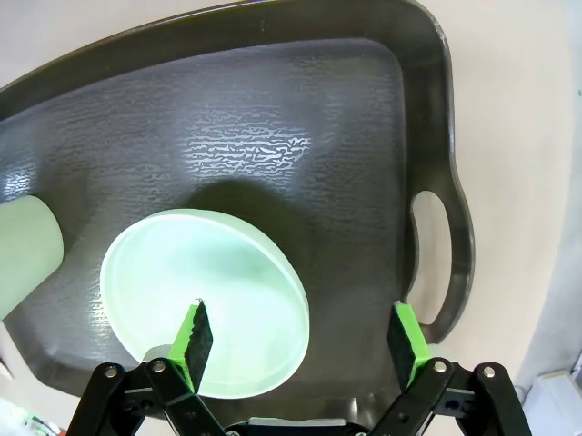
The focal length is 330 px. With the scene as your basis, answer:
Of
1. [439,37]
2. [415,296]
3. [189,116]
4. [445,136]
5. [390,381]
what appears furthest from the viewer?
[390,381]

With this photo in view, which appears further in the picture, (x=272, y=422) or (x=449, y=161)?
(x=449, y=161)

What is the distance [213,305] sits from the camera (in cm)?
17.0

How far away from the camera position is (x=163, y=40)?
14.7cm

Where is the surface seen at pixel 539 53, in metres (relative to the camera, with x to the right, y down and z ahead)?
(0.154, -0.106, 0.143)

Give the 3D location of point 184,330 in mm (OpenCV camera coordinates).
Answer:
(-40, 40, 115)

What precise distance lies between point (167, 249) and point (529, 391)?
2114 millimetres

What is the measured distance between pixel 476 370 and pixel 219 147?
16.4 centimetres

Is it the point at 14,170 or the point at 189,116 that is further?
the point at 14,170

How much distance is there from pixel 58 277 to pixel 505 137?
13.56 inches

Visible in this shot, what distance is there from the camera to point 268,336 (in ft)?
0.565

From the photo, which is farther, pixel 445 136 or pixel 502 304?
pixel 502 304

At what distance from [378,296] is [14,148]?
29.9 centimetres

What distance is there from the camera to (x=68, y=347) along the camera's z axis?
260 mm

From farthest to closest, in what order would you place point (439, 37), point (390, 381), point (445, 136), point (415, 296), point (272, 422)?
point (390, 381) → point (415, 296) → point (445, 136) → point (439, 37) → point (272, 422)

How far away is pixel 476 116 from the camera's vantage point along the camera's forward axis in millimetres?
163

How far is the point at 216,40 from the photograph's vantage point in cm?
15.3

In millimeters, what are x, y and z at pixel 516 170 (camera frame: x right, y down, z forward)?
(140, -33, 171)

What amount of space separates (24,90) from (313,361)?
28.7 centimetres

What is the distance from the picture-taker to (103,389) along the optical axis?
8.1 cm

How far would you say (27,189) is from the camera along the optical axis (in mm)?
203

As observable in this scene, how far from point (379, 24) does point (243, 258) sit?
5.32 inches

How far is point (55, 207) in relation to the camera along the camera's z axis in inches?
8.07
